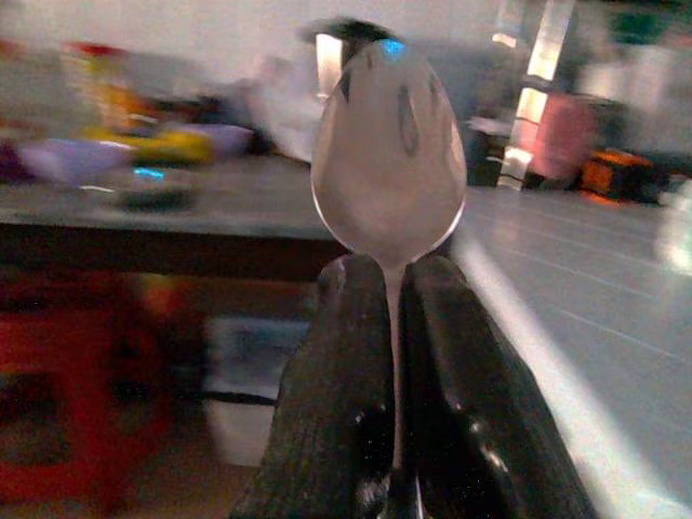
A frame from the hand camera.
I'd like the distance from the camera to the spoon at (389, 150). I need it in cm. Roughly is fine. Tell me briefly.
Around 11 centimeters.
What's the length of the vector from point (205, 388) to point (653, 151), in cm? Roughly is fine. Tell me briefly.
Estimated: 103 centimeters.
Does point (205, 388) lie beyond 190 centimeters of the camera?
nope
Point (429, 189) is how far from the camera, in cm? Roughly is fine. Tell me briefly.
11 centimeters from the camera.
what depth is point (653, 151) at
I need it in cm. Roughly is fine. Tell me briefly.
Looks like 86 centimeters.
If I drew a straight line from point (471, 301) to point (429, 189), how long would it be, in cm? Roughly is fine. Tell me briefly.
4 centimeters
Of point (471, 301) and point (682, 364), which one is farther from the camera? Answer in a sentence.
Point (682, 364), it's more distant.
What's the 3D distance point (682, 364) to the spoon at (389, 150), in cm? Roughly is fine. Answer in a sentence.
My estimate is 31 centimeters.
